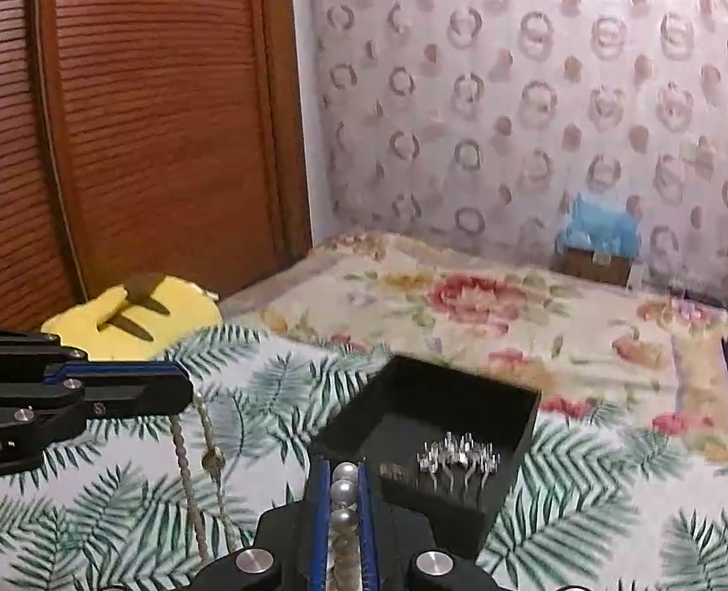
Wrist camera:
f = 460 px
The surface at (191, 557) has a depth from the camera of 26.2 centimetres.
The surface at (294, 469) and the surface at (191, 557) are 11.0 centimetres apart.
From the viewpoint of this photo, the surface at (295, 80) is 216.7 centimetres away.
